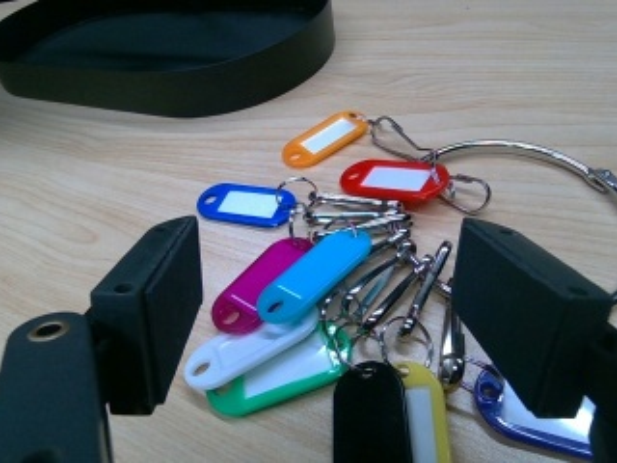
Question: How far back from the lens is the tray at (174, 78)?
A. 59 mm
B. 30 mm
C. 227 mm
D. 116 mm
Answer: C.

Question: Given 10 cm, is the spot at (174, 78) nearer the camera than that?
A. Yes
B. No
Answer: B.

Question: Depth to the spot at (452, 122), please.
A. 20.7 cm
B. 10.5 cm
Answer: A.

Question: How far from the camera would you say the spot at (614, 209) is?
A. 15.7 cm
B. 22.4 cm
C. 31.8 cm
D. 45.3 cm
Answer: A.

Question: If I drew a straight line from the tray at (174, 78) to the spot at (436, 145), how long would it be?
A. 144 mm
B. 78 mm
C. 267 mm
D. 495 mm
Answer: A.

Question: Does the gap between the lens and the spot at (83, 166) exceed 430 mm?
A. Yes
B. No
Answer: B.

